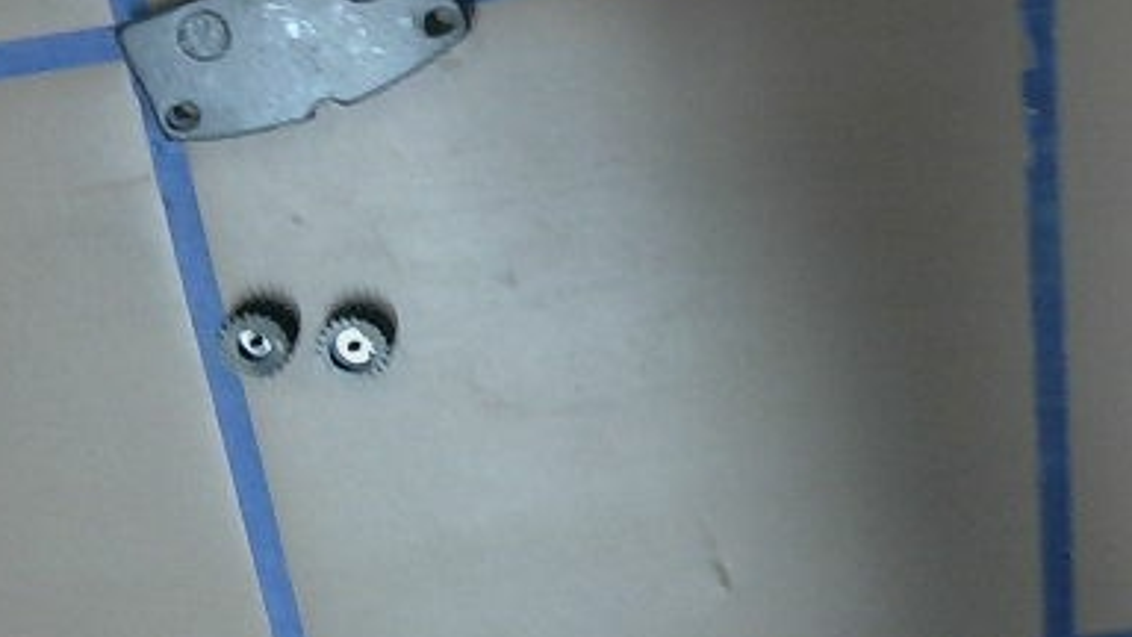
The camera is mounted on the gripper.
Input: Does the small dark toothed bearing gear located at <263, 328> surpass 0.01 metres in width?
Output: yes
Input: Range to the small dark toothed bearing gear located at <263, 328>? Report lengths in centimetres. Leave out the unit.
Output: 38.9
